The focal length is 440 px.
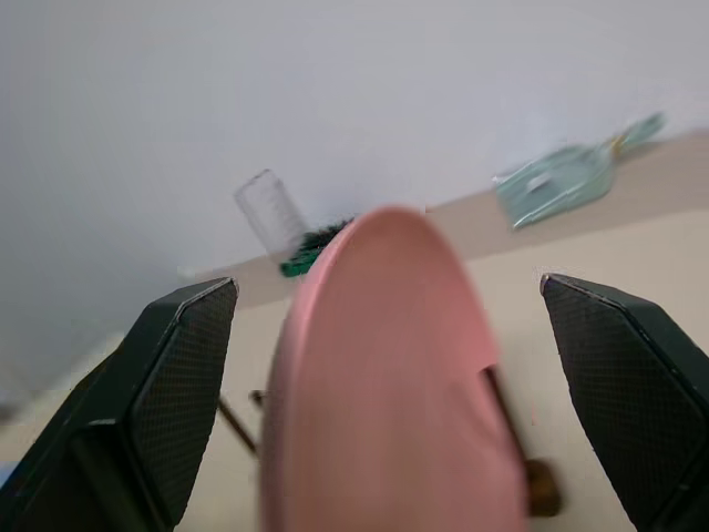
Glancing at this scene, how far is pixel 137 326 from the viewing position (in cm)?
7.0

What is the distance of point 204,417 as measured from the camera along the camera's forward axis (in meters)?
0.08

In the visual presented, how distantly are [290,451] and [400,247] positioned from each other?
11.1cm

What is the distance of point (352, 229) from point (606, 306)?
81 mm

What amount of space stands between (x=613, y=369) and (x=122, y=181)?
946 mm

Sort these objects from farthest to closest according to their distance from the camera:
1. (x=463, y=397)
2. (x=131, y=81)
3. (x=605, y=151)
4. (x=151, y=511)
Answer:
1. (x=131, y=81)
2. (x=605, y=151)
3. (x=463, y=397)
4. (x=151, y=511)

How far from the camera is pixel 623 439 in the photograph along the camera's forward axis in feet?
0.24

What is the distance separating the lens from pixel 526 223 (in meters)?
0.51

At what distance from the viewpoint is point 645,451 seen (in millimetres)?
67

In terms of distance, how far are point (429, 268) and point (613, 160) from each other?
429 millimetres

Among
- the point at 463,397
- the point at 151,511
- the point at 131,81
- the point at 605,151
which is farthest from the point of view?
the point at 131,81

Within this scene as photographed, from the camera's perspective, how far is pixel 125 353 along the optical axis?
0.213 ft

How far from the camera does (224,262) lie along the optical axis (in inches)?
35.07

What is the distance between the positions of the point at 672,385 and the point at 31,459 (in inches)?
3.38

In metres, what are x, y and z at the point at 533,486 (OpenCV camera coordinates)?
(0.094, 0.112, 0.222)

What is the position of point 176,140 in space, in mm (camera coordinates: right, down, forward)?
(-311, -227, 786)

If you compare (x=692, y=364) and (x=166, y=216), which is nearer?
(x=692, y=364)

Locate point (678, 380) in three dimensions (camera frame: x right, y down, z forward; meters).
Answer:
(0.046, 0.016, 0.060)

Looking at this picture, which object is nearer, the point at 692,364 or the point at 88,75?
the point at 692,364

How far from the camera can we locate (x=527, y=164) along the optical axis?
24.01 inches

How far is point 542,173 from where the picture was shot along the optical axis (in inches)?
22.32

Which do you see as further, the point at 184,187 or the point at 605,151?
the point at 184,187

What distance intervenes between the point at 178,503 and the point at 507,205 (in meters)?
0.56
